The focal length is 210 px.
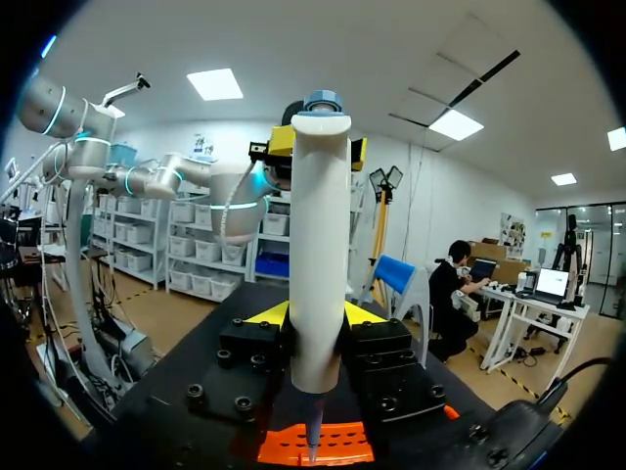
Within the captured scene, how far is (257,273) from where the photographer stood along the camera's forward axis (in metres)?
2.169

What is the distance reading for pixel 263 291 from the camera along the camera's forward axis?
93.8 centimetres

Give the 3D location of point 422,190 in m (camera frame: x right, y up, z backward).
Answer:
(1.623, 0.590, -2.868)

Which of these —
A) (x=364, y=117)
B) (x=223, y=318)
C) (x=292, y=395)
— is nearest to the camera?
(x=292, y=395)

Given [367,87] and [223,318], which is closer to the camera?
[223,318]

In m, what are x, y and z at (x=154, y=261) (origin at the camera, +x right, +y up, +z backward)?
(-2.162, -0.442, -2.085)

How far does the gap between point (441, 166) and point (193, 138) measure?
13.461ft

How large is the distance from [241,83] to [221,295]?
8.159 ft

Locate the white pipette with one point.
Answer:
(320, 255)

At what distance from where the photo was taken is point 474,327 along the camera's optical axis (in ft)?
4.351

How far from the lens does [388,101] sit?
1963mm

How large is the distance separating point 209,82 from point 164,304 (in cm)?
262.4

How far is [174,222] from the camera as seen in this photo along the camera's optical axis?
2081 millimetres

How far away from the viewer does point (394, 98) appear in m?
1.881

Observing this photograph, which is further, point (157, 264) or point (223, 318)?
point (157, 264)

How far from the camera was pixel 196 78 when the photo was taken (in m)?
1.592

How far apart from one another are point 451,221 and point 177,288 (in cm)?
415.8

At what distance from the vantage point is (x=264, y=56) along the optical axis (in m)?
1.414
